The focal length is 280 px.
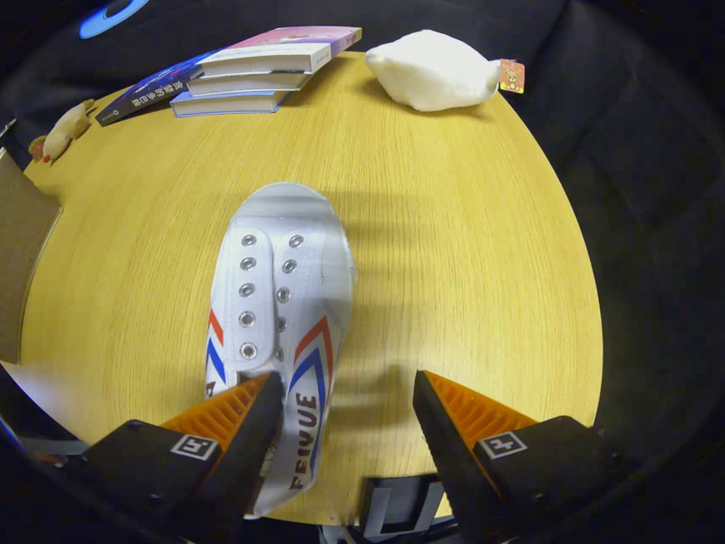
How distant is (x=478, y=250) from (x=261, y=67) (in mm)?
329

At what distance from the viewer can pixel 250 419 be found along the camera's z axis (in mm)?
94

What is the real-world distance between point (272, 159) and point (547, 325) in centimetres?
31.8

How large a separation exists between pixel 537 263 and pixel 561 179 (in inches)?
26.46

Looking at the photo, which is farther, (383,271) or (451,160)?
(451,160)

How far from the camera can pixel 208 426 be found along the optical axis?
0.266ft

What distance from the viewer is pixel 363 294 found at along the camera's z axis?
7.86 inches

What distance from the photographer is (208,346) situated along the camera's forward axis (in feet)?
0.45

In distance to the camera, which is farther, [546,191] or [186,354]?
[546,191]

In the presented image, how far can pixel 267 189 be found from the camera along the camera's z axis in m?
0.19

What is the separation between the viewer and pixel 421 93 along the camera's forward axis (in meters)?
0.27

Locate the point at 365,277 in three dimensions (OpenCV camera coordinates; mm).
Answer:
(3, 5, 206)

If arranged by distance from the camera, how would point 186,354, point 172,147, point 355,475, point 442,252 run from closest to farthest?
point 355,475 < point 186,354 < point 442,252 < point 172,147

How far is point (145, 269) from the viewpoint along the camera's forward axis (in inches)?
7.54

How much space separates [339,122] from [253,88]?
124 millimetres

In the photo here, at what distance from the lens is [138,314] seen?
0.567 ft

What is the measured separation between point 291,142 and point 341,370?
0.858 ft

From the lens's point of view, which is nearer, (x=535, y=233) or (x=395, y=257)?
(x=395, y=257)

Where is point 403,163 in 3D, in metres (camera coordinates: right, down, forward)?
(0.042, -0.127, 0.264)

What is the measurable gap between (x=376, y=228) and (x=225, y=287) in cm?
13.0

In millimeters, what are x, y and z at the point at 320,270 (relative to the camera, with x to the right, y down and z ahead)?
(-25, -1, 165)

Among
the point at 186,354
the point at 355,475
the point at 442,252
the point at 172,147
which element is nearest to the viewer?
the point at 355,475

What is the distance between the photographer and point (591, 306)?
0.21m
